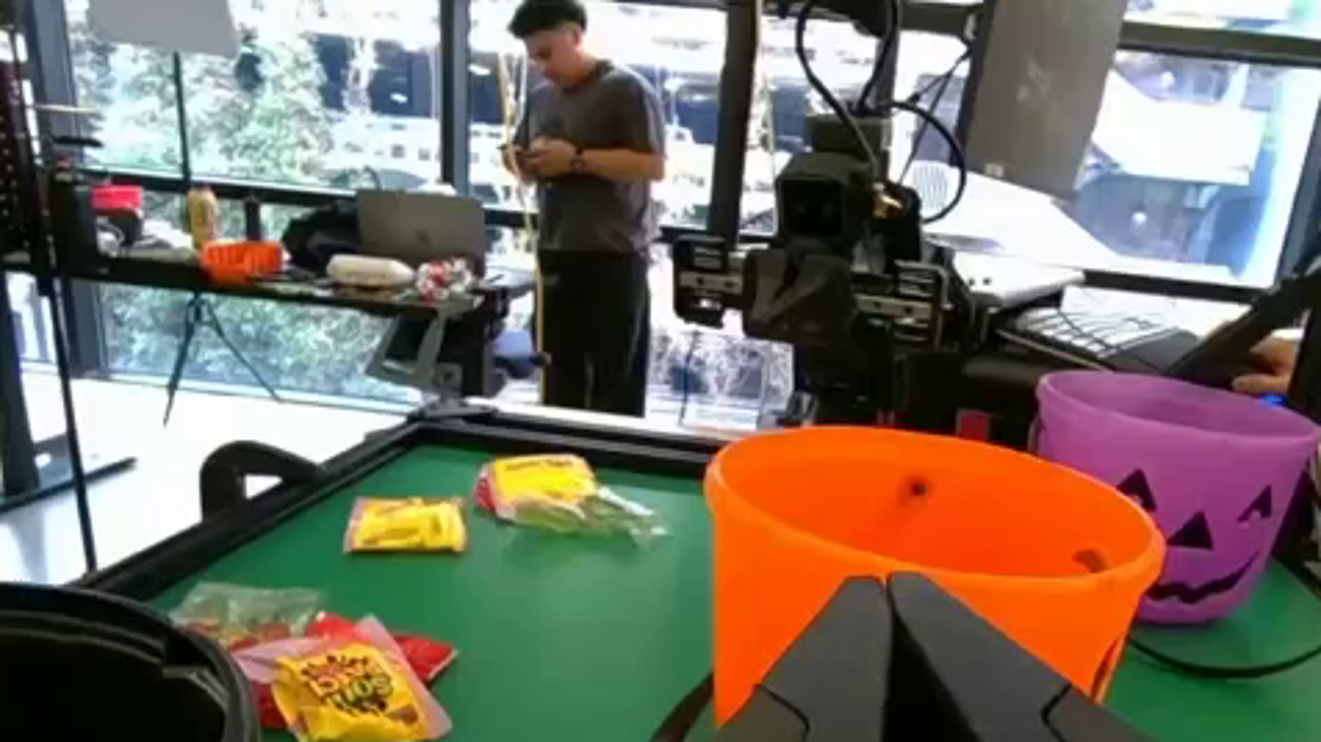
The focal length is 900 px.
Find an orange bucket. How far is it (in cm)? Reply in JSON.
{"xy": [846, 502], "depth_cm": 44.1}
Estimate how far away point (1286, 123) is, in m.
3.132
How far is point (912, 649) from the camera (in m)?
0.084
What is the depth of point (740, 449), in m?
0.393
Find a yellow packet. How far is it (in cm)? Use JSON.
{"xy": [347, 699], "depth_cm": 37.6}
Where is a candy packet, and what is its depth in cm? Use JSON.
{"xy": [544, 494], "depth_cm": 64.7}
